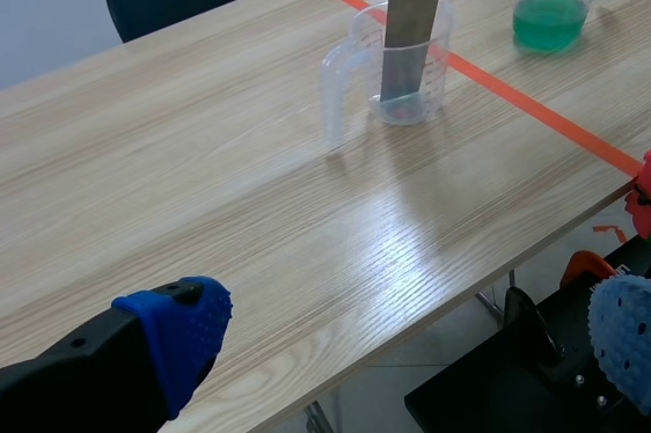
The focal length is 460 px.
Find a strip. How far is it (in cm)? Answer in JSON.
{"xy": [505, 90], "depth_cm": 46.1}
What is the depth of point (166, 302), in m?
0.089
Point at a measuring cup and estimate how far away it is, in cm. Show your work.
Location: (402, 78)
Opposite edges: (321, 78), (445, 68)
Apparent span = √((445 − 321)² + (78 − 68)²) = 124 px
Physical span ≈ 11.3 cm
Distance = focal length × physical span / apparent span = 460 × 11.3 / 124 = 41.9 cm
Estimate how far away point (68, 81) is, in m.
0.568
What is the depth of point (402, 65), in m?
0.385
